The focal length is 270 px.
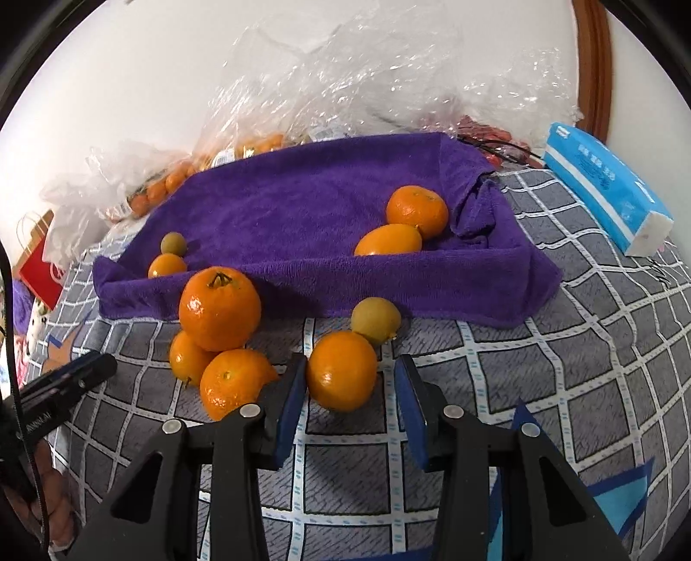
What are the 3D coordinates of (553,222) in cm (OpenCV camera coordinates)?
(17.5, -6.2, 17.4)

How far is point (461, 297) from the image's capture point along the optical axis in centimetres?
12.8

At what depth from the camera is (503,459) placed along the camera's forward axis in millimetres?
59

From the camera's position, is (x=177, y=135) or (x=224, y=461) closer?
(x=224, y=461)

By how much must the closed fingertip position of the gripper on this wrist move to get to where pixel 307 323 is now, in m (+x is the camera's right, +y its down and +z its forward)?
(-0.025, -0.019, 0.022)

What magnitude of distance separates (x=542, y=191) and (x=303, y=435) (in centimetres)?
28.3

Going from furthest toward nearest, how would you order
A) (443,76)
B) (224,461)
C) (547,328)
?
(443,76)
(547,328)
(224,461)

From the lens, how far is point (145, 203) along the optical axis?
1.112 feet

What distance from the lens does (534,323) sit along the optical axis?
0.410 feet

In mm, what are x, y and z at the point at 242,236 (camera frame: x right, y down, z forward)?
(-95, -51, 219)

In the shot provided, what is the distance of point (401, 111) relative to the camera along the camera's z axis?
25.0cm

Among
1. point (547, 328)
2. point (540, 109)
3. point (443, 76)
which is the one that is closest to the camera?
point (547, 328)

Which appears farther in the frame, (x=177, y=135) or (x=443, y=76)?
(x=177, y=135)

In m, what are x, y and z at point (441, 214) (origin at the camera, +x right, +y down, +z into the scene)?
(0.059, -0.052, 0.160)

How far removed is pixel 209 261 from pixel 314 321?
0.121m

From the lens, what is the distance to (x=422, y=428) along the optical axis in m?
0.071

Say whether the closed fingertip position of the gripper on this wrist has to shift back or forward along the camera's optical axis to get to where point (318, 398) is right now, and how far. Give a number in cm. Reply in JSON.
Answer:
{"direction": "back", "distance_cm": 2.7}

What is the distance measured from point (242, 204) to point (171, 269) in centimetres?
12.1

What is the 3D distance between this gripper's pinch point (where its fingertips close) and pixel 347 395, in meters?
0.031

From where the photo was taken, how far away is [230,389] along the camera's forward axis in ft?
0.336

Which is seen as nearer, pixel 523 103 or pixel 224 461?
pixel 224 461

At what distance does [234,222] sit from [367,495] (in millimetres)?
248

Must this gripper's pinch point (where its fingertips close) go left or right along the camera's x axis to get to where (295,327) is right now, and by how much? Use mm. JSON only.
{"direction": "left", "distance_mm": 33}

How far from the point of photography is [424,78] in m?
0.204

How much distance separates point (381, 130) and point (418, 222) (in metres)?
0.189

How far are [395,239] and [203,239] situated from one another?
0.192 m

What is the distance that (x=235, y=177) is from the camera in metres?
0.283
